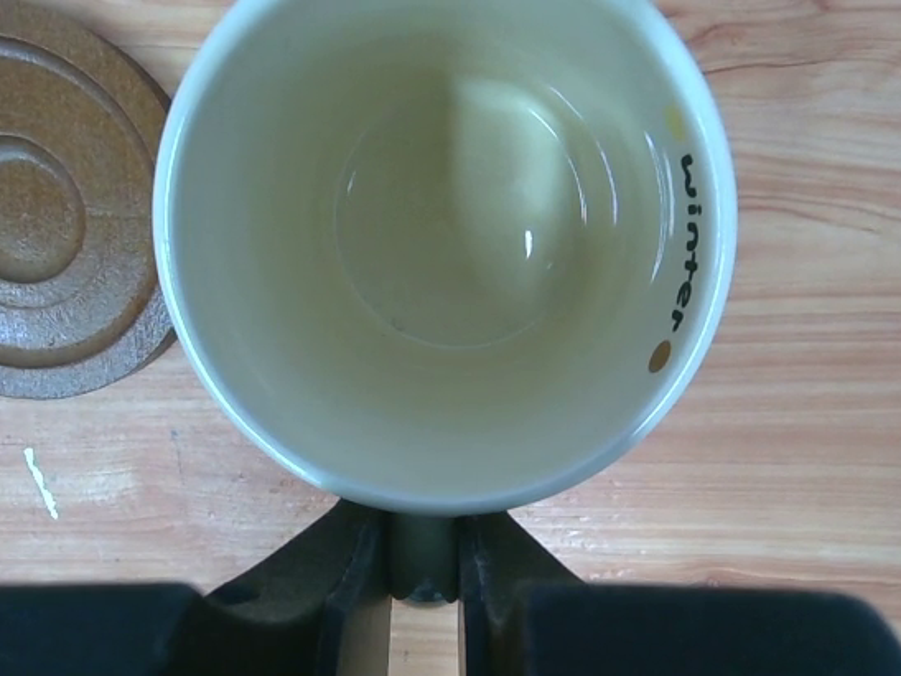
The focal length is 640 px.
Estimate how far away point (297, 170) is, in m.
0.117
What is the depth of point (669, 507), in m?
0.211
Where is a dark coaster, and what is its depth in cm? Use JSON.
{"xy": [50, 305], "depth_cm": 18.8}
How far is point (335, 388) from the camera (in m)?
0.116
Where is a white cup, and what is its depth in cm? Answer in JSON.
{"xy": [445, 218], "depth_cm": 14.8}
